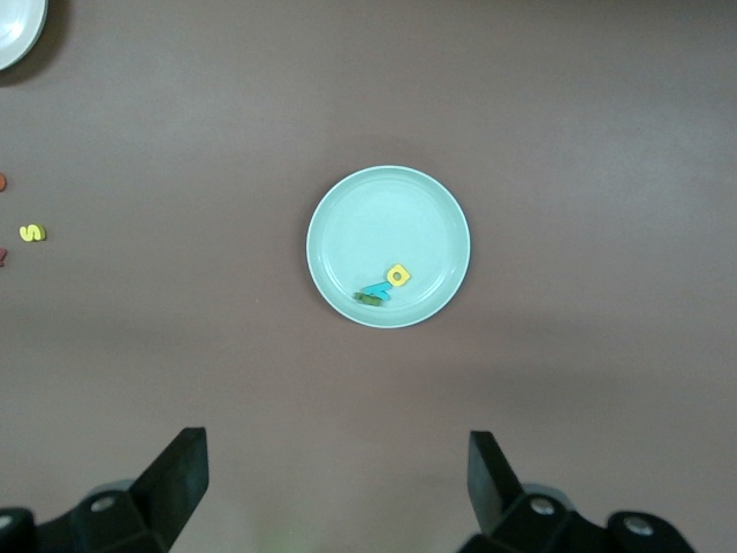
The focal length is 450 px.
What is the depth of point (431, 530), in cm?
64.2
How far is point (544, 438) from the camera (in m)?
0.616
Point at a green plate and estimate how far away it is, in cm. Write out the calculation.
Position in the image: (388, 219)
Endpoints: (305, 247), (470, 247)
Apparent size = 470 - 305 = 165 px
True size ≈ 20.0 cm
Depth = focal length × true size / apparent size = 450 × 20.0 / 165 = 54.5 cm
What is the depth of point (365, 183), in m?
0.538
